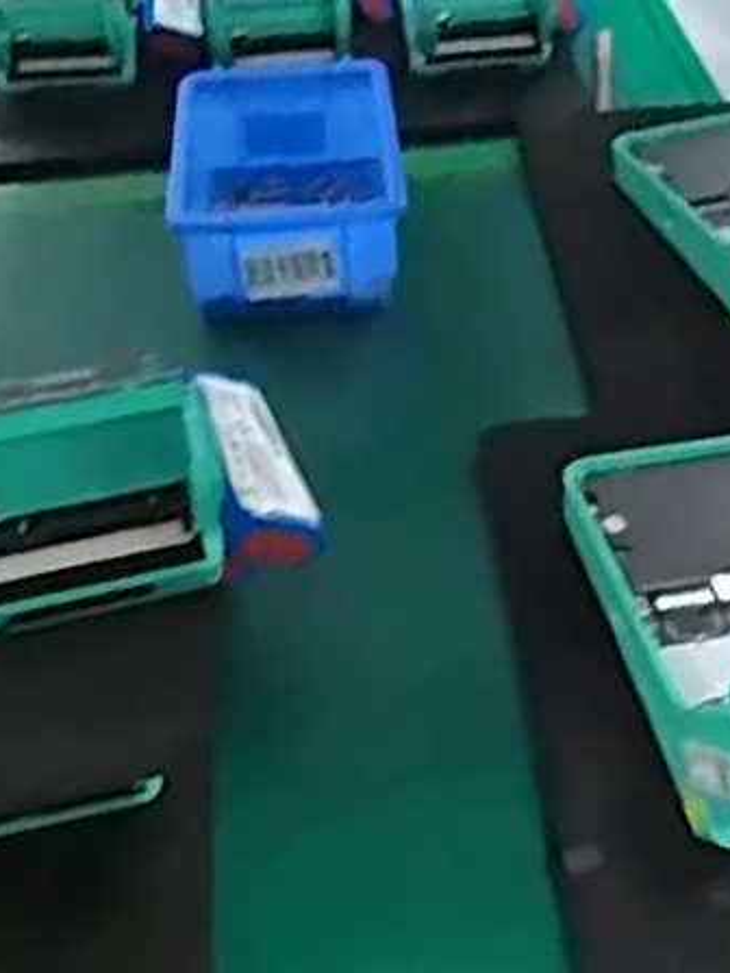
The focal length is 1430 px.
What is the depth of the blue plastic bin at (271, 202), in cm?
65.0
